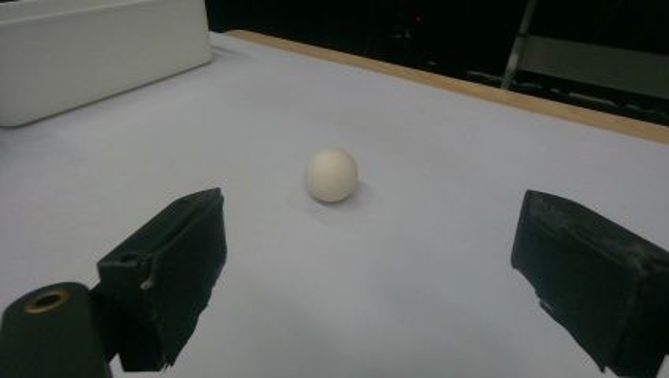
> For a two-finger grasp, how wide is the cream-white ball near (330,174)?
1) 6.6 centimeters
2) 1.3 centimeters
3) 3.8 centimeters
4) 2.2 centimeters
3
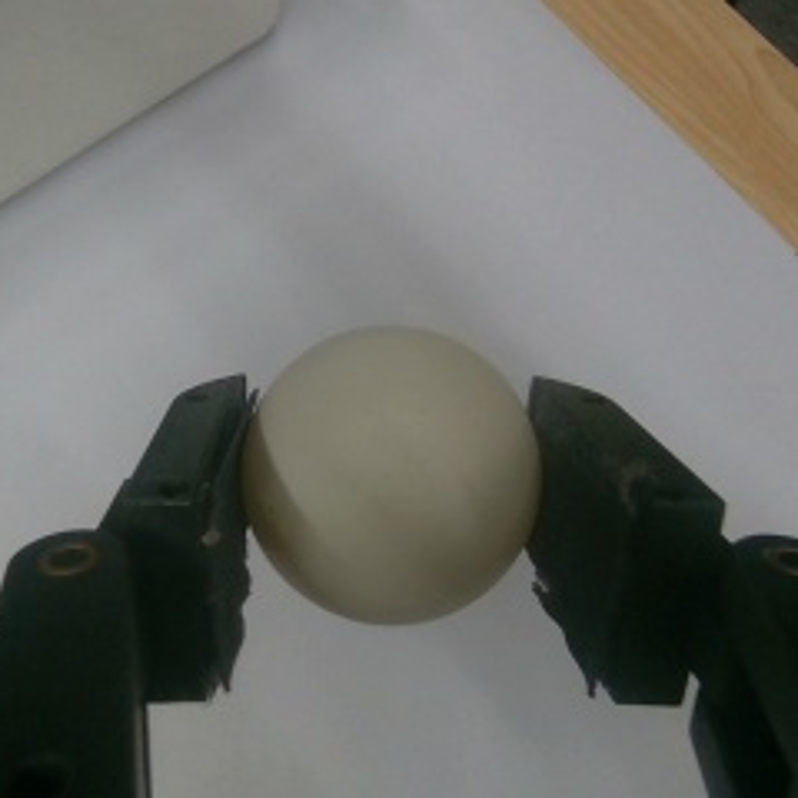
> For a two-finger grasp, how wide is the ball near (390,460)?
1) 7.3 centimeters
2) 3.7 centimeters
2
